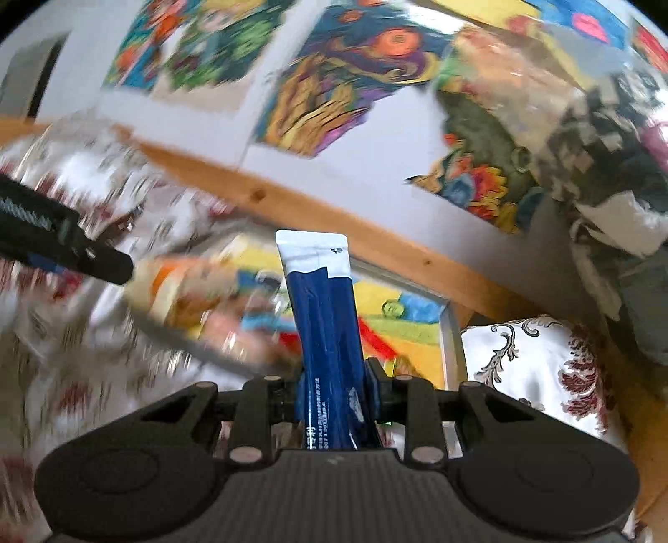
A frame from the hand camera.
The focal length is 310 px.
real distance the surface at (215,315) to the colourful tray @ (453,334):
0.290 meters
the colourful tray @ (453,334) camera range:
0.384 meters
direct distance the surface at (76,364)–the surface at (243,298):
0.188 meters
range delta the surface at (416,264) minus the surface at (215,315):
0.189 meters
